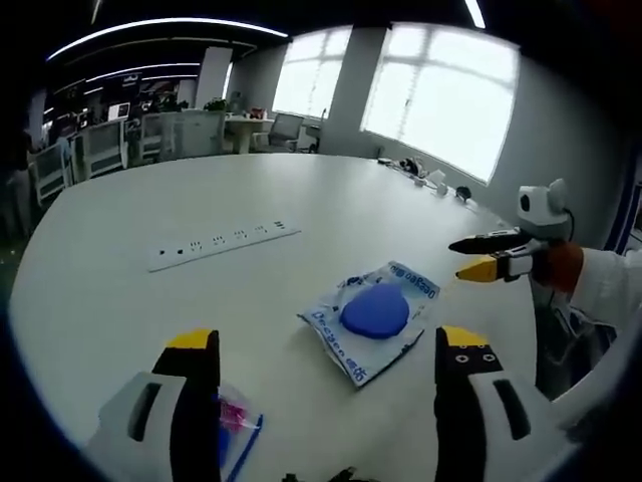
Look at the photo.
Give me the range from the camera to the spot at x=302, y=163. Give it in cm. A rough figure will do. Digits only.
87
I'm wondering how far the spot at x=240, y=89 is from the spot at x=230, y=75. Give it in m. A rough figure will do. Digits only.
0.58
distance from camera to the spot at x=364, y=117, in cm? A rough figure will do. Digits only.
242
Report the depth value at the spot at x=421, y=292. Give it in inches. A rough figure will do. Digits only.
12
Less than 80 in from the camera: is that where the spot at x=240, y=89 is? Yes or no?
no
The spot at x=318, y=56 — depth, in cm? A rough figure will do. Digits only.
265
